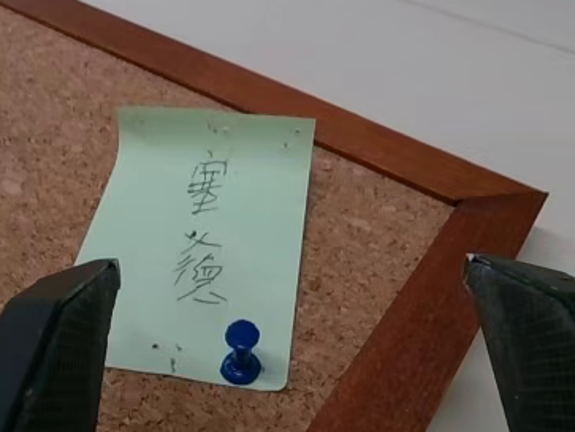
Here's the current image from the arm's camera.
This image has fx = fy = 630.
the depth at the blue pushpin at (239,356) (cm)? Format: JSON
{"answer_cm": 12}

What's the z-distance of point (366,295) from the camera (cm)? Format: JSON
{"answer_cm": 14}

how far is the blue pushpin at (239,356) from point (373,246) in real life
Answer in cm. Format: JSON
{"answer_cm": 5}

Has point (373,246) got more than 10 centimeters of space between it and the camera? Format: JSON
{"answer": true}

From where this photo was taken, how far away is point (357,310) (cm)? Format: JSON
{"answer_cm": 14}

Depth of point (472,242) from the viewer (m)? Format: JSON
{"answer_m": 0.16}

